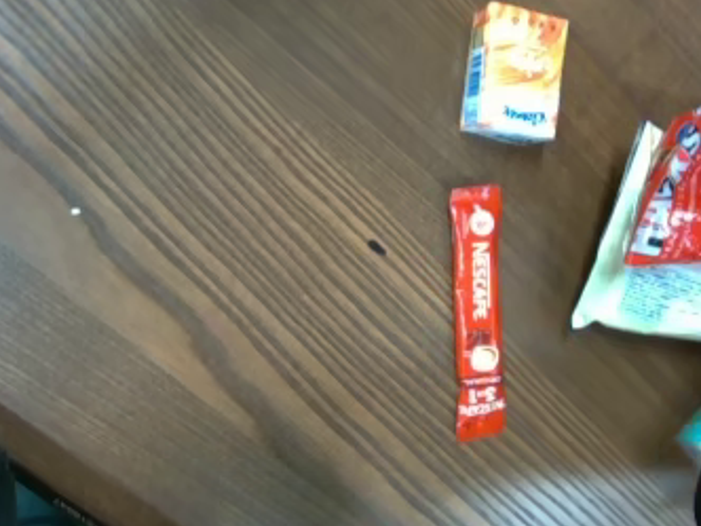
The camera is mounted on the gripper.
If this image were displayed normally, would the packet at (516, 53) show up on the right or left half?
Right.
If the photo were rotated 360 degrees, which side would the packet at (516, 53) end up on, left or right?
Right.
